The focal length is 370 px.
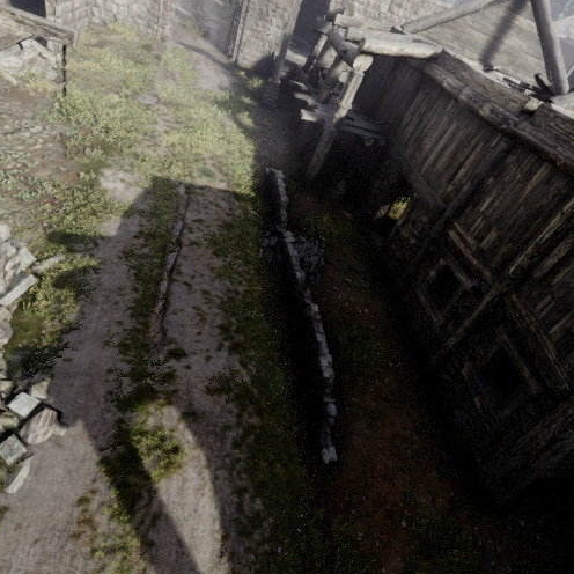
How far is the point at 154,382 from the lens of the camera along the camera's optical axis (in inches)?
264

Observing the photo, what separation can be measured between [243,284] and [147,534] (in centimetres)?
502

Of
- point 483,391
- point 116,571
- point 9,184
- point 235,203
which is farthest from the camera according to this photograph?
point 235,203

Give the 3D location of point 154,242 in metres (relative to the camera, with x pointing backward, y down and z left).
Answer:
(-8.99, -1.11, 3.16)

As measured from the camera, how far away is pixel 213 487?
585cm

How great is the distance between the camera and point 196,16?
75.1 feet

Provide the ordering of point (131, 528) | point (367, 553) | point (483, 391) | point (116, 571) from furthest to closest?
point (483, 391) > point (367, 553) > point (131, 528) > point (116, 571)

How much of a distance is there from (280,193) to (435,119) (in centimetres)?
498

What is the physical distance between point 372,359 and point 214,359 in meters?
3.70

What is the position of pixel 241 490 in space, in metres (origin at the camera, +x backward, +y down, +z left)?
(-5.94, 3.04, 0.68)

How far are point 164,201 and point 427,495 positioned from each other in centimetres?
899

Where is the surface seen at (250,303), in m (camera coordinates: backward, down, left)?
(-8.55, 0.34, 0.81)

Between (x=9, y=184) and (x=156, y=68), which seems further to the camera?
(x=156, y=68)

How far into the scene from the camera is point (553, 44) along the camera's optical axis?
13.0m

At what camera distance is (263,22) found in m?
18.8

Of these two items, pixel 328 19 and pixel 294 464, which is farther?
pixel 328 19

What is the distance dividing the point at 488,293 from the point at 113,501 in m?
7.33

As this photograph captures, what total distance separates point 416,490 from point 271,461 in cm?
272

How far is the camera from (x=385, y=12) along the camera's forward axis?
19202 mm

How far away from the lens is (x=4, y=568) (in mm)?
4654

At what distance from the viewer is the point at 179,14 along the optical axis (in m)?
22.0

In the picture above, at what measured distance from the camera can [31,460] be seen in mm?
5412
